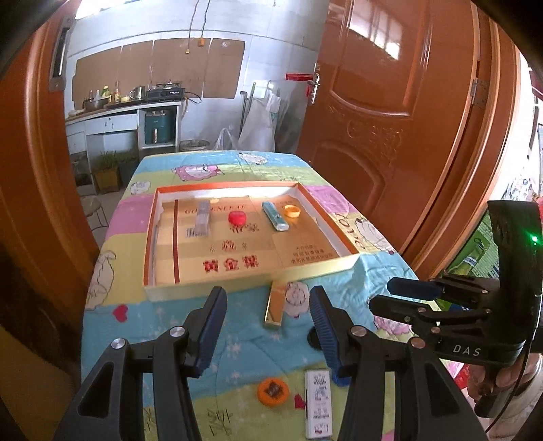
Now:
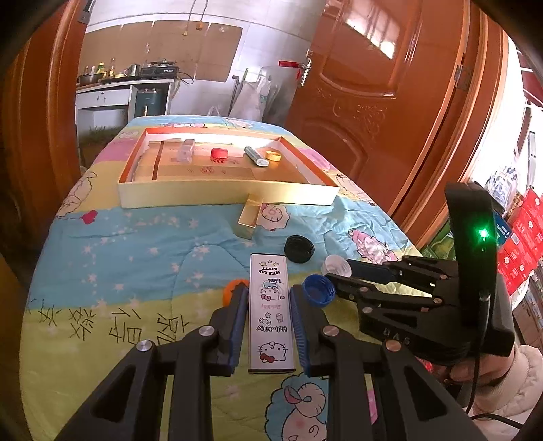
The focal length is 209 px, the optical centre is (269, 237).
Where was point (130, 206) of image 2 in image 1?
[158, 299]
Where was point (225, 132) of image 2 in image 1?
[241, 185]
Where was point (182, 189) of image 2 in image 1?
[207, 286]
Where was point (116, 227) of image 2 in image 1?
[151, 327]
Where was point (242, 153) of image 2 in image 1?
[261, 212]
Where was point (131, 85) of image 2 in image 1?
[138, 110]
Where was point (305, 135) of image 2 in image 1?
[320, 157]
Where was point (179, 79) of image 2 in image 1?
[186, 99]
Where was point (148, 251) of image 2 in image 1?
hidden
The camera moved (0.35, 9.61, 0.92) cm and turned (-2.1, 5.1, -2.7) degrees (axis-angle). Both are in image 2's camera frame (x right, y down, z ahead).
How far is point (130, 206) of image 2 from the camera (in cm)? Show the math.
Match in image 1: (158, 299)
Lens distortion: too large to triangulate
Estimated depth ≈ 19.5 cm
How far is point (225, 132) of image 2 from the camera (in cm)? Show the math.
Match in image 1: (241, 185)
Lens distortion: too large to triangulate
Estimated depth ≈ 38.9 cm
